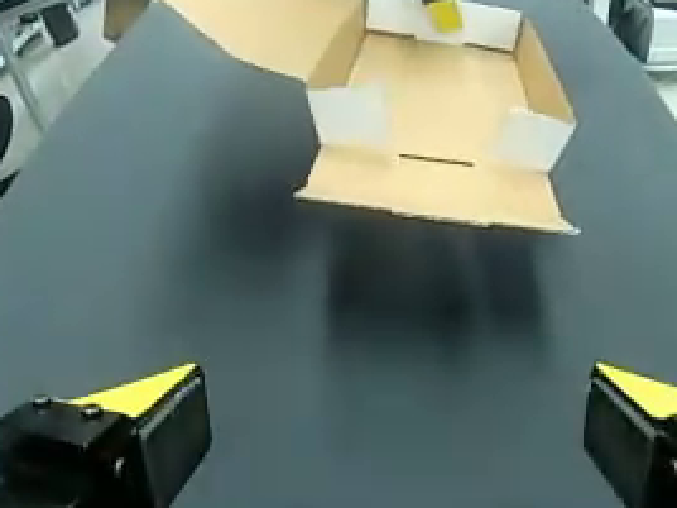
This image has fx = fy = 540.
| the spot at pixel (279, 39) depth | 29.1 centimetres. |
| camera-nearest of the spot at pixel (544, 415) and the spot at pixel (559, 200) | The spot at pixel (544, 415). |
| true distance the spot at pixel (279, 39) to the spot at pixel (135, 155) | 29.6 centimetres. |
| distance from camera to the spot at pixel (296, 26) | 31.2 centimetres. |
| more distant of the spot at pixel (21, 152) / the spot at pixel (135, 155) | The spot at pixel (21, 152). |
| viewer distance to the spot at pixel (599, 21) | 55.5 centimetres. |
